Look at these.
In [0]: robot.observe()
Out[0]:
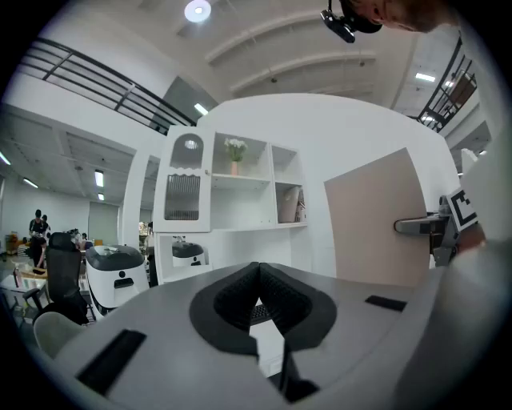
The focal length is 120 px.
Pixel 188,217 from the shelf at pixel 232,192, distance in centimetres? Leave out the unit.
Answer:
43
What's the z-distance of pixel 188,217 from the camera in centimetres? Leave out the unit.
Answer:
58
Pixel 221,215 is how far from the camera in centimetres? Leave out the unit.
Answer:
88
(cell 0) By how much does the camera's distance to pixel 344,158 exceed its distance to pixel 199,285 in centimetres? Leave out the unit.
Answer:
71
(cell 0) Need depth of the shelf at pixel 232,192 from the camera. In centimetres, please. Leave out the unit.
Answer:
94
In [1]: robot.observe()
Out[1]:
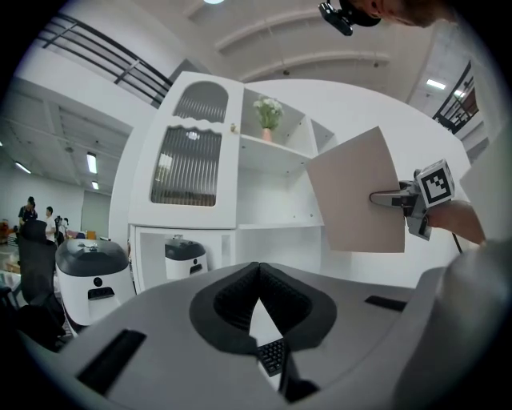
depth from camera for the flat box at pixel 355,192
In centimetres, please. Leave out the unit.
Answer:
26
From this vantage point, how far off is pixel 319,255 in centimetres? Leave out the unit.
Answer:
85
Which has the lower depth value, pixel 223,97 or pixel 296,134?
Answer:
pixel 223,97
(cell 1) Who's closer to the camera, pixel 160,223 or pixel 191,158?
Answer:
pixel 160,223
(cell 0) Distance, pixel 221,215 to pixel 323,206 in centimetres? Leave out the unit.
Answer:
79
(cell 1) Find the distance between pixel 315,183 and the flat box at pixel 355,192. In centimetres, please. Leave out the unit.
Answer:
12
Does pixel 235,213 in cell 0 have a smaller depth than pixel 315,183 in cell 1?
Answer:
nope
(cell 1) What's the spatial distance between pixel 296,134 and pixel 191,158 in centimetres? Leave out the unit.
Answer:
65
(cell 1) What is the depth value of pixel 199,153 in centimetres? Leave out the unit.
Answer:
33
